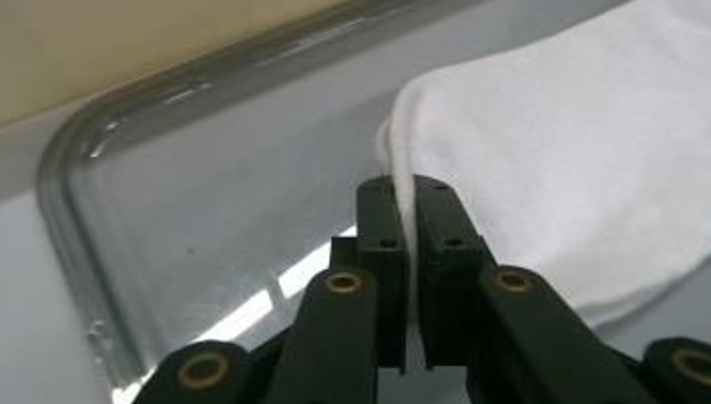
the point at (356, 77) or the point at (493, 115) in front: point at (493, 115)
the point at (312, 95) or the point at (663, 226) in front: point at (663, 226)
the point at (623, 246) depth value (inches): 4
the point at (637, 236) depth value (inches): 5
